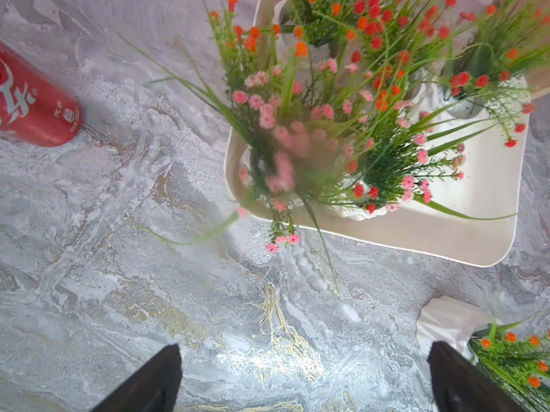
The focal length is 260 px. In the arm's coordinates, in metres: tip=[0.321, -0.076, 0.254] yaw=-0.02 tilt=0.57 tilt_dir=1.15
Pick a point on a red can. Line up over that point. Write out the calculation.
Red can: at (3, 97)
Where the gripper would land: (260, 263)
Gap right in the image ≈ -0.201 m
Gap up in the image ≈ 0.137 m
Image right, in the arm's axes = (cos(yaw), sin(yaw)) = (cos(-0.02), sin(-0.02)) = (1.000, -0.020)
Image up, in the arm's axes = (-sin(yaw), cos(yaw)) = (0.020, 1.000)
Move = gap right × image right + gap up × image up = -0.201 × (1.000, -0.020) + 0.137 × (0.020, 1.000) = (-0.198, 0.141) m
Target = tip + move = (0.321, -0.076) + (-0.198, 0.141) = (0.123, 0.065) m
Distance to move = √((-0.198)² + 0.141²) = 0.243 m
Lined up before the move (within 0.02 m)? 0.243 ≥ 0.02, so no
